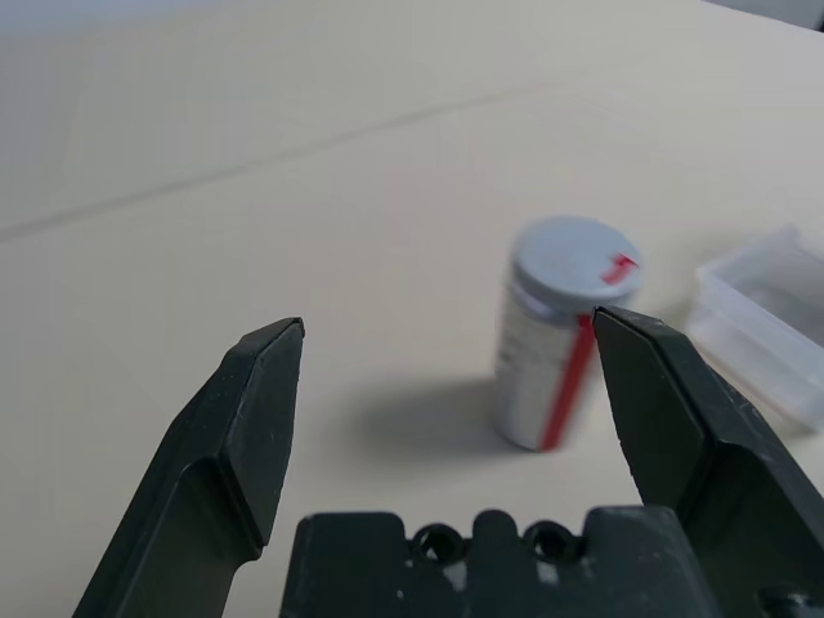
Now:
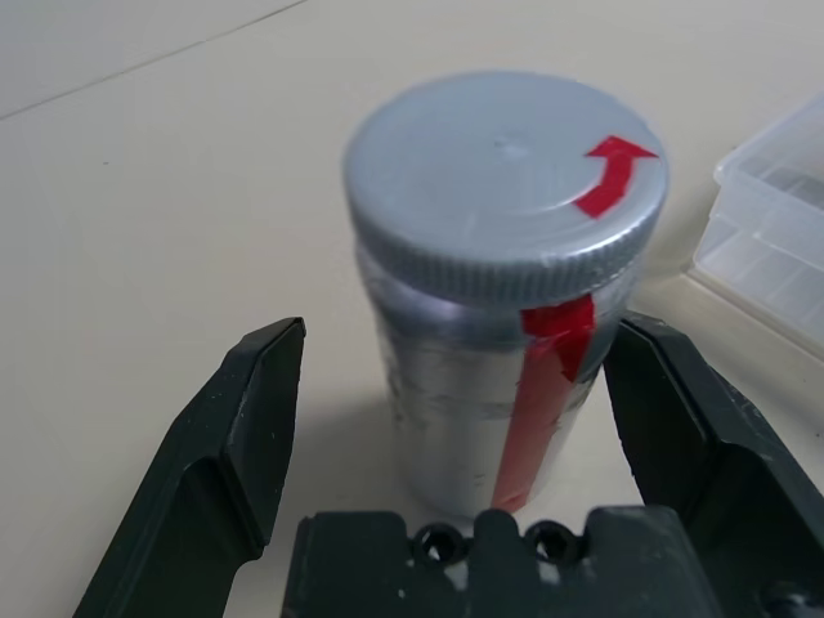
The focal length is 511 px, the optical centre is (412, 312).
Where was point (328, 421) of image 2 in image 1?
[441, 393]
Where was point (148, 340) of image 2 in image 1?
[328, 330]
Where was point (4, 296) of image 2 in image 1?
[237, 291]
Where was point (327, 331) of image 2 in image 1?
[441, 341]
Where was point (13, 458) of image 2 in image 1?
hidden
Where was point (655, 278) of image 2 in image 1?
hidden
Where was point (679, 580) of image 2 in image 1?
on the gripper
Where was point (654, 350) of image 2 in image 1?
on the gripper
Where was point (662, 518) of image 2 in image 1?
on the gripper
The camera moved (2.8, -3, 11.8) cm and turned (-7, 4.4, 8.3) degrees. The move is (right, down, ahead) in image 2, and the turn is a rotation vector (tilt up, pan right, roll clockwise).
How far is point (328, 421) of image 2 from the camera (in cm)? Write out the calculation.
Same point in image 1: (441, 393)
Lens distortion: small
With the camera's turn undone = (441, 393) rotated by (7, -4.4, -8.3) degrees = (408, 328)
Parallax in y = 328 − 421 = -93 px
Pixels from centre = 328 − 312 = 16 px
Depth = (focal length × move down − pixels from centre × move ahead) ÷ parallax = (511 × (-3) − 16 × 11.8) ÷ (-93) = (-1533 − 188.8) ÷ (-93) = -1721.8 ÷ (-93) = 18.5 cm
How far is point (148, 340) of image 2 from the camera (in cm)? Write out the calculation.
Same point in image 1: (328, 330)
Lens distortion: small
With the camera's turn undone = (328, 330) rotated by (7, -4.4, -8.3) degrees = (286, 282)
Parallax in x = 286 − 148 = 138 px
Pixels from centre = 286 − 412 = -126 px
Depth = (focal length × move right − pixels from centre × move ahead) ÷ parallax = (511 × 2.8 − (-126) × 11.8) ÷ 138 = (1430.8 − (-1486.8)) ÷ 138 = 2917.6 ÷ 138 = 21.1 cm
